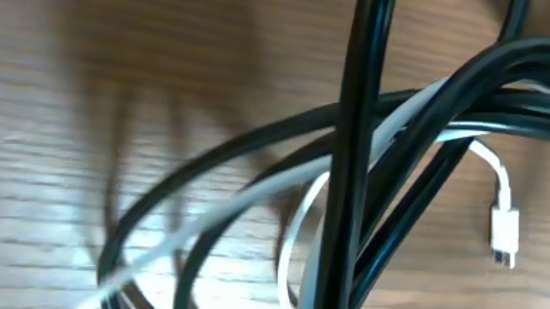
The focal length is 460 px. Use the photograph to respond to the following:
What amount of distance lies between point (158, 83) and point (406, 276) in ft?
0.38

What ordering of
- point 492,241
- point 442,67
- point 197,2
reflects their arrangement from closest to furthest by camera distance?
point 197,2
point 442,67
point 492,241

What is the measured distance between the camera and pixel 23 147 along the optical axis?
0.13m

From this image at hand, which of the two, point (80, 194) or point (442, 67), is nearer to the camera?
point (80, 194)

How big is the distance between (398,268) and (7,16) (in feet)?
0.49

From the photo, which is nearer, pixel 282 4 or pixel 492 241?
pixel 282 4

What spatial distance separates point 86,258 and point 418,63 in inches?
4.89

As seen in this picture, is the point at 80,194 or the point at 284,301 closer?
the point at 80,194

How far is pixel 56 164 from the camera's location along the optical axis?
13.6 cm

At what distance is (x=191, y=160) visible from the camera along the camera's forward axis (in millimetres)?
145

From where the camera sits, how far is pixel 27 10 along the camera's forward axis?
12.6cm

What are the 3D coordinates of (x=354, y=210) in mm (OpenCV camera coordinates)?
(14, 10, 78)

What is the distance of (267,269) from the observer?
15.9 centimetres

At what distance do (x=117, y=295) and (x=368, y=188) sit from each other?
103mm

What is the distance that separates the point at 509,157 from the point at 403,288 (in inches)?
2.58

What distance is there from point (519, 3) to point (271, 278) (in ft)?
0.43

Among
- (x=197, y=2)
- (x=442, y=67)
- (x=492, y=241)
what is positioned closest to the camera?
(x=197, y=2)

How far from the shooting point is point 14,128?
131 mm

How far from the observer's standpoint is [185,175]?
14.5cm

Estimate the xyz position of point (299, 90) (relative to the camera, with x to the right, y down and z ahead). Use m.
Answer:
(0.008, -0.020, 0.149)

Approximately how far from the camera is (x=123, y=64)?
0.442 feet

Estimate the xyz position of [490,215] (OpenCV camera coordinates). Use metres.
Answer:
(0.086, 0.024, 0.178)

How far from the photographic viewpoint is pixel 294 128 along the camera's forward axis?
14.2 centimetres
